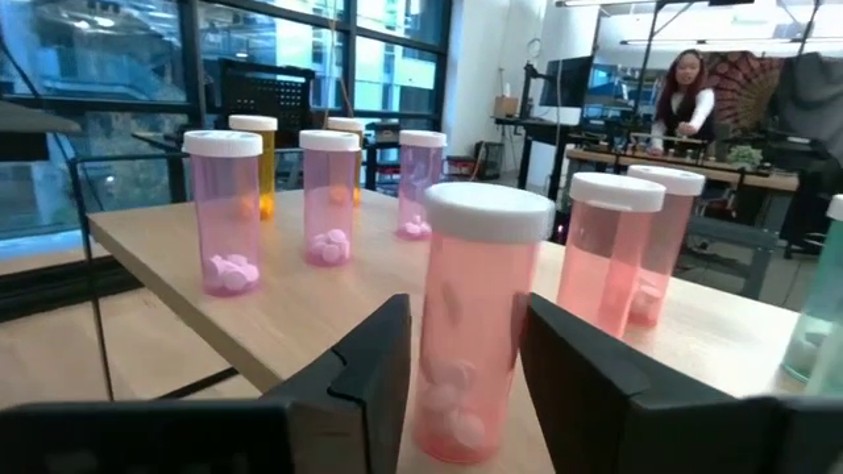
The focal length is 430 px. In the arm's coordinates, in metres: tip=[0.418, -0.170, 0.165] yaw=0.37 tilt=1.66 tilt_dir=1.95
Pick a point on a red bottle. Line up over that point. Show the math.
Red bottle: pixel (481, 316)
Where the gripper would land: (460, 411)
Offset right in the image ≈ 0.000 m
Offset up in the image ≈ -0.020 m, after correcting for the viewing angle (in raw pixels, the point is above the landing spot)
Image right, in the arm's axes = (cos(yaw), sin(yaw)) = (cos(0.37), sin(0.37)) = (0.932, 0.362)
Image up, in the arm's axes = (-sin(yaw), cos(yaw)) = (-0.362, 0.932)
Move = offset right * image right + offset up * image up = 0.000 * (0.932, 0.362) + (-0.020) * (-0.362, 0.932) = (0.007, -0.019) m
Target = tip + move = (0.418, -0.170) + (0.007, -0.019) = (0.425, -0.189) m
Distance to move = sqrt(0.007^2 + (-0.019)^2) = 0.02025 m
Lined up before moving (within 0.02 m)? 0.02025 >= 0.02, so no
